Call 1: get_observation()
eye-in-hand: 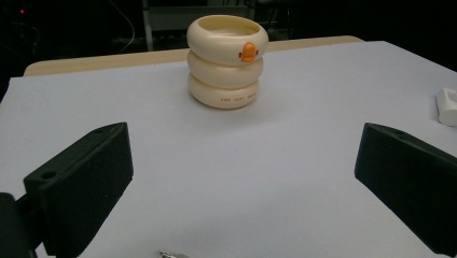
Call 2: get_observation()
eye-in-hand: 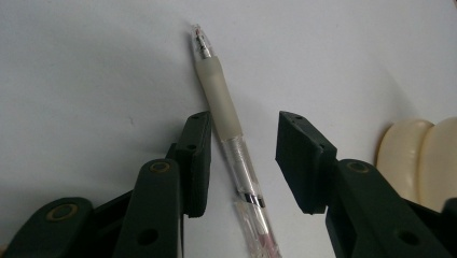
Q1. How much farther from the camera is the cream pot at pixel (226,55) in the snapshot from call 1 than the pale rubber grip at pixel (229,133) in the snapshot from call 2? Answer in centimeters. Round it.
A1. 15

